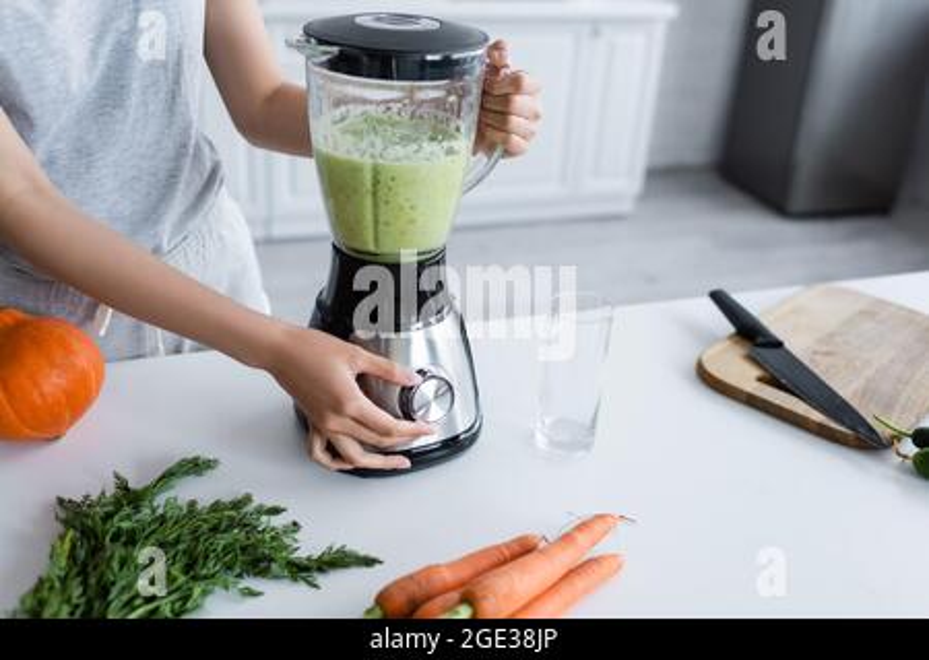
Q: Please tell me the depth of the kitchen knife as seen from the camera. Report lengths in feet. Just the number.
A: 5.0
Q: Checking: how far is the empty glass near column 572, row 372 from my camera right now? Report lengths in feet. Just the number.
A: 4.8
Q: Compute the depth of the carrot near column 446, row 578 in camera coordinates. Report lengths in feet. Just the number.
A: 4.0
